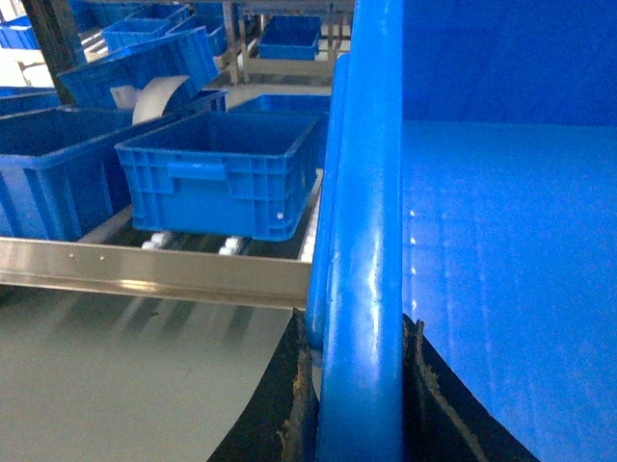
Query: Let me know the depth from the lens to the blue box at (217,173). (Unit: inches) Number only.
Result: 25.4
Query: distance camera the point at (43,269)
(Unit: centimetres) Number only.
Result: 66.8
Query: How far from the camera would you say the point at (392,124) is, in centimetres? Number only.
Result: 9.8
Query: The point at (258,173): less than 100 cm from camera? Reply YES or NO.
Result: YES.
